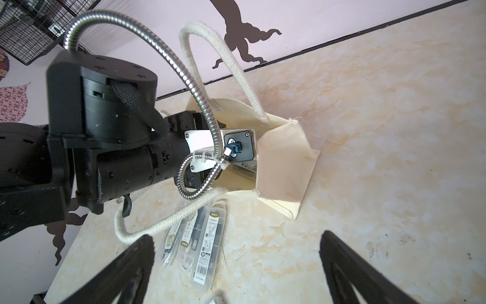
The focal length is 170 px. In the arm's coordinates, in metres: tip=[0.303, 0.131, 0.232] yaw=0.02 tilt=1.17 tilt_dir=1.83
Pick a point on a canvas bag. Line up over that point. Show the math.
Canvas bag: pixel (279, 134)
Going straight down, the gripper lands at: (307, 269)
Error right in the picture ~ 0.017 m (measured in the arm's xy plane; from this camera angle, the point appears left of the landing spot)
Error up in the picture ~ 0.131 m
Picture right, in the arm's axes = (cos(yaw), sin(yaw)) = (cos(0.02), sin(0.02)) = (1.000, 0.020)
Picture up, in the arm's axes = (-sin(yaw), cos(yaw)) = (-0.020, 1.000)
Move = error right * picture right + error up * picture up = 0.017 * (1.000, 0.020) + 0.131 * (-0.020, 1.000) = (0.014, 0.131) m
New position = tip + move = (0.303, 0.131) + (0.014, 0.131) = (0.317, 0.262) m
Distance to move = sqrt(0.014**2 + 0.131**2) = 0.132 m
Lined up to begin with (within 0.02 m)? 0.132 >= 0.02, so no
